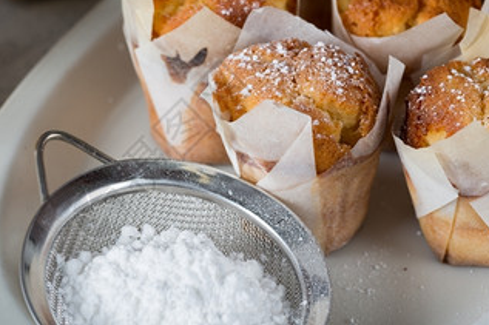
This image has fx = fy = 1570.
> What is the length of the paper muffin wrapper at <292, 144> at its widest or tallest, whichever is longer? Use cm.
Probably 9.0 centimetres.
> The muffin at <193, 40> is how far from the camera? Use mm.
Estimated at 587 millimetres.
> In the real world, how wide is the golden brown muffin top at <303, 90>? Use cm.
That'd be about 5.9 centimetres.
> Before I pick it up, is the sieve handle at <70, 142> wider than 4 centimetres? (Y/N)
N.
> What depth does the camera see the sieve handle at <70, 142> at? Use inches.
Around 22.8 inches.
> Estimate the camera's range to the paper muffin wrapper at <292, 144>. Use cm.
I'd say 55.1 centimetres.
